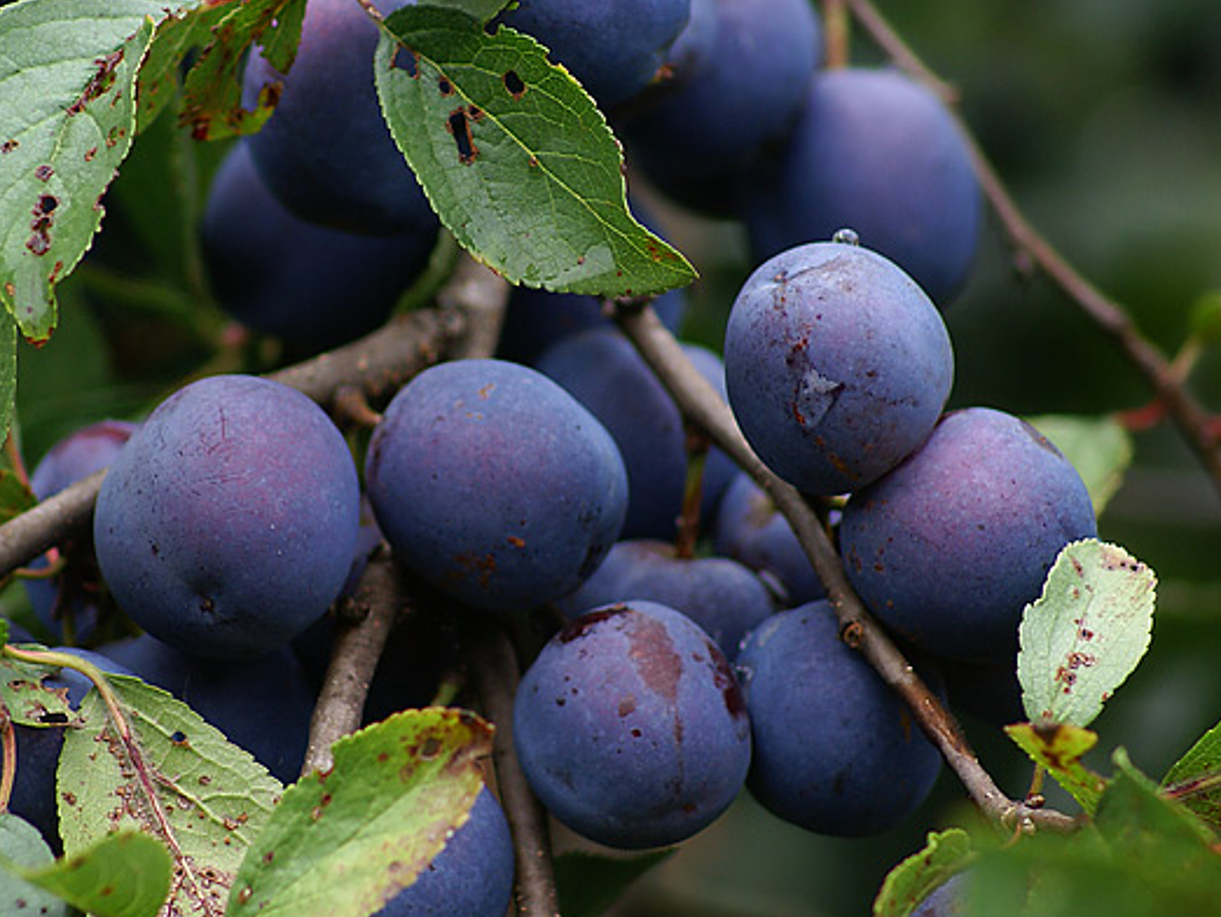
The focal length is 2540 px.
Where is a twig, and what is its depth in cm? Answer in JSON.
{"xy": [829, 571], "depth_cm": 26.7}
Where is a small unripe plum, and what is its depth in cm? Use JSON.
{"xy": [230, 518], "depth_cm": 25.1}
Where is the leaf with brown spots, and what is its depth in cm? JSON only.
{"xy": [169, 812], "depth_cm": 24.6}
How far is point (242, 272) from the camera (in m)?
0.318
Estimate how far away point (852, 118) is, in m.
0.332
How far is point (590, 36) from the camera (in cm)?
26.9
